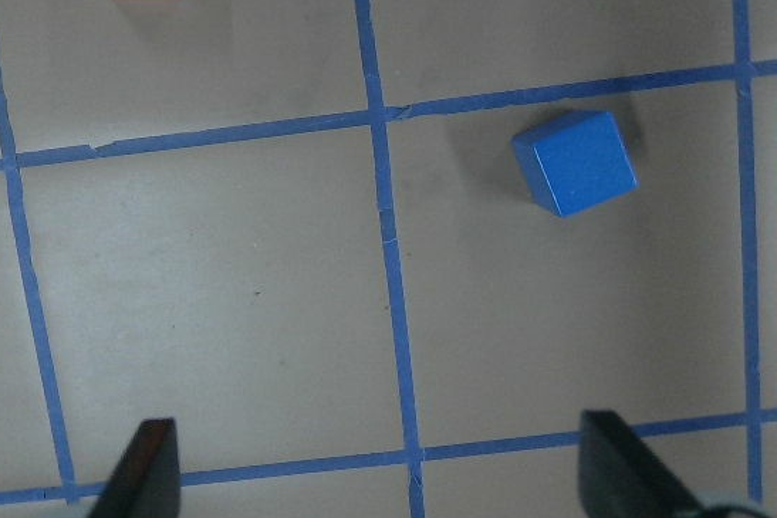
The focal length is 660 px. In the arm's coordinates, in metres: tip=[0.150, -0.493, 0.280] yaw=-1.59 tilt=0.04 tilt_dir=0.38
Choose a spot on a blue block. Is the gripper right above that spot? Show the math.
Blue block: pixel (573, 159)
Where the gripper would land: (352, 247)
Gap right in the image ≈ 0.128 m
Gap up in the image ≈ 0.057 m
Image right, in the arm's axes = (cos(yaw), sin(yaw)) = (cos(-1.59), sin(-1.59)) = (-0.019, -1.000)
Image up, in the arm's axes = (-sin(yaw), cos(yaw)) = (1.000, -0.019)
Move = gap right × image right + gap up × image up = 0.128 × (-0.019, -1.000) + 0.057 × (1.000, -0.019) = (0.055, -0.129) m
Target = tip + move = (0.150, -0.493) + (0.055, -0.129) = (0.205, -0.622) m
Distance to move = √(0.055² + (-0.129)²) = 0.140 m
Lined up (within 0.02 m)? 0.140 ≥ 0.02, so no
